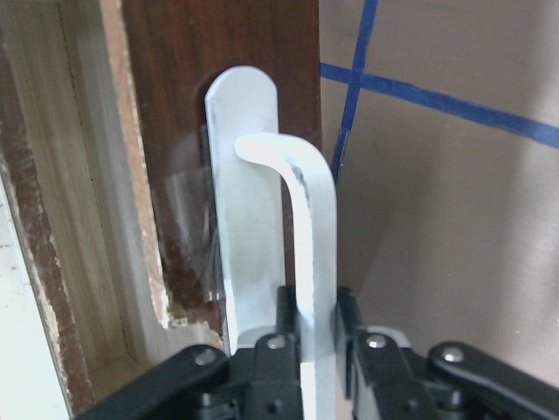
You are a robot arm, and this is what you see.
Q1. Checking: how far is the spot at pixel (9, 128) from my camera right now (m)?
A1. 0.170 m or so.

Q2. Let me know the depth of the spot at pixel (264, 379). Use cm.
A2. 8.7 cm or so.

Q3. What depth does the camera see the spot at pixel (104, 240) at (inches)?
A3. Around 15.9 in.

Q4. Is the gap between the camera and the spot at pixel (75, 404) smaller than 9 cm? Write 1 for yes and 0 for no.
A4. 0

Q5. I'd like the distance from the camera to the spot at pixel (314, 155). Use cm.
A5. It's roughly 11.6 cm from the lens.

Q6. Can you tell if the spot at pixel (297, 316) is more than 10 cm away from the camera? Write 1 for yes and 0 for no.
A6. 1

